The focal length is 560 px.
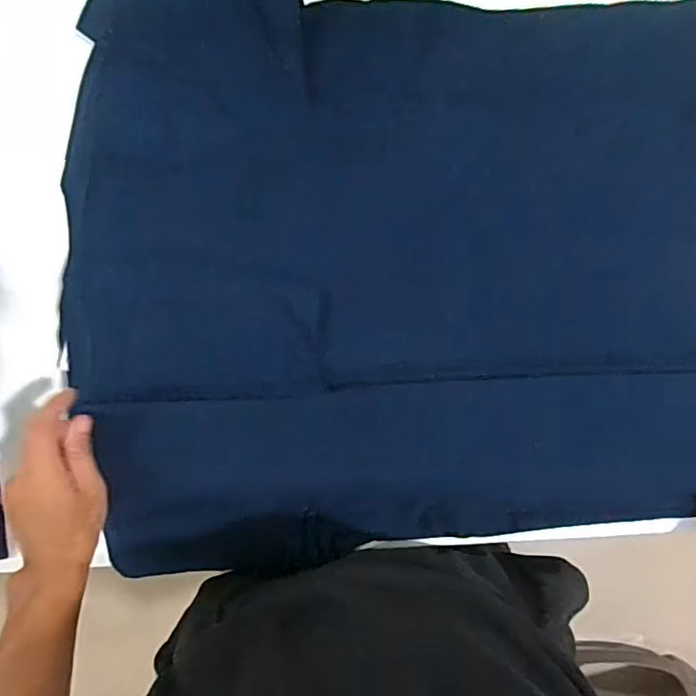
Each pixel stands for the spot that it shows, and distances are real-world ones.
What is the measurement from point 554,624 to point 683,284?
1.147 feet

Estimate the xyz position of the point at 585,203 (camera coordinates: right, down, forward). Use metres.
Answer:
(0.246, -0.148, 0.573)

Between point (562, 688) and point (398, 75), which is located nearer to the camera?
point (562, 688)

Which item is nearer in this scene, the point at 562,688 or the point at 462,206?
the point at 562,688

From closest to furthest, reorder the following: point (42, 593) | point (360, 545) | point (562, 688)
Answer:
point (562, 688), point (42, 593), point (360, 545)

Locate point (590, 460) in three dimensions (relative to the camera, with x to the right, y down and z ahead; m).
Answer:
(0.243, 0.113, 0.543)

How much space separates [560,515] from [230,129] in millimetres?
498

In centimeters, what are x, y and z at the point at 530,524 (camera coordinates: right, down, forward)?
(18.2, 17.5, 53.8)

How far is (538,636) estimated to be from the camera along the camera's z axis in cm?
37.9

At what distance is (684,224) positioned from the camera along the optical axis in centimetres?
54.6

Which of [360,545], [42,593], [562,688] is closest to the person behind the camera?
[562,688]

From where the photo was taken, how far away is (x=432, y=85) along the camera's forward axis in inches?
23.01

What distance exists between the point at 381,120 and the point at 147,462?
16.21 inches

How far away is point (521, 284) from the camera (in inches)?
22.82

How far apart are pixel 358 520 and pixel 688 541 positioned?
1.29 metres

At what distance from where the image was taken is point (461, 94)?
58.3 cm

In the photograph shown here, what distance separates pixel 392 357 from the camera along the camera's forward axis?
0.56 meters

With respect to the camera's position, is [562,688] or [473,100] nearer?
[562,688]

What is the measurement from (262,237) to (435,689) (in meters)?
0.42

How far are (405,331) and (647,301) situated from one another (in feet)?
0.80

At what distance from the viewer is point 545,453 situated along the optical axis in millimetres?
554

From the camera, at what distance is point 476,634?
0.35 meters

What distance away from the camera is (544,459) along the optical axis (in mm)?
553
